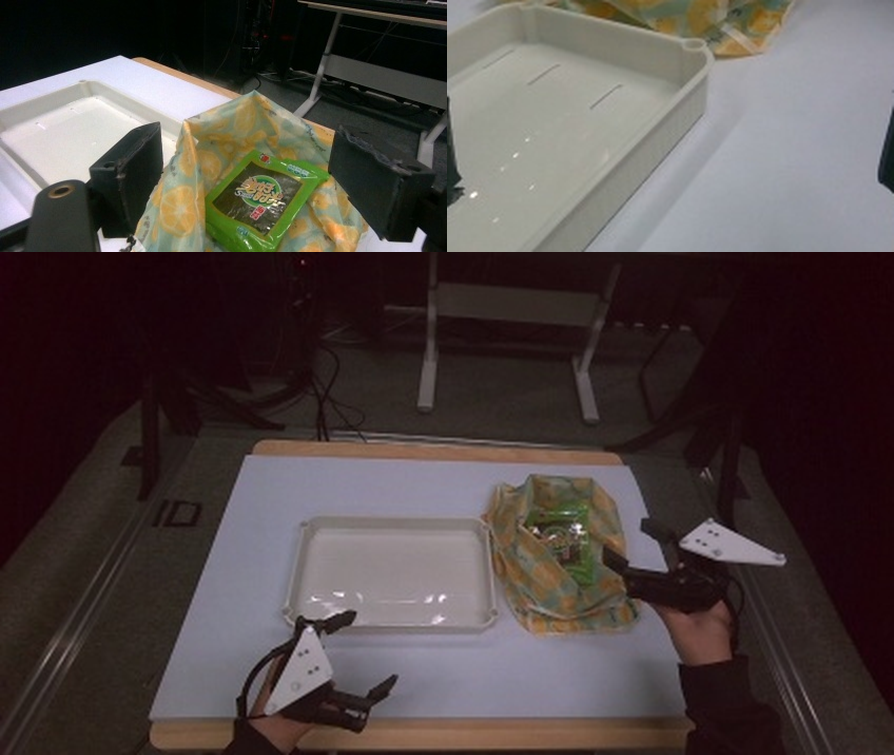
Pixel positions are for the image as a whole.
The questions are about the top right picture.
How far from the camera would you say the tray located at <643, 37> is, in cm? approx. 31.1 cm
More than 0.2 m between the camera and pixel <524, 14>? yes
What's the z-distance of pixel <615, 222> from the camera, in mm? approx. 232 mm
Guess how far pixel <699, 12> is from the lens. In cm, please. approx. 33.0 cm
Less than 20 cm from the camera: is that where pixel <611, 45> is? no
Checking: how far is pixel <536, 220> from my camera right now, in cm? approx. 23.2 cm
